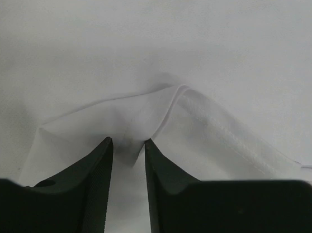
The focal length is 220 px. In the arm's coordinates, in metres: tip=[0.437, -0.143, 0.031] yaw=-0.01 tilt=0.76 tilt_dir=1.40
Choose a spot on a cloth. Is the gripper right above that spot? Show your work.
Cloth: at (152, 45)
Where the gripper would land: (125, 138)
Offset right in the picture ~ 0.019 m
Offset up in the picture ~ 0.065 m
Picture right, in the arm's axes = (cos(yaw), sin(yaw)) = (cos(-0.01), sin(-0.01)) = (1.000, -0.010)
Picture up, in the arm's axes = (-sin(yaw), cos(yaw)) = (0.010, 1.000)
Move = offset right * picture right + offset up * picture up = 0.019 * (1.000, -0.010) + 0.065 * (0.010, 1.000) = (0.020, 0.065) m
Target = tip + move = (0.437, -0.143) + (0.020, 0.065) = (0.457, -0.078) m
Distance to move = sqrt(0.020**2 + 0.065**2) = 0.068 m
Lined up (within 0.02 m)? 0.068 >= 0.02, so no
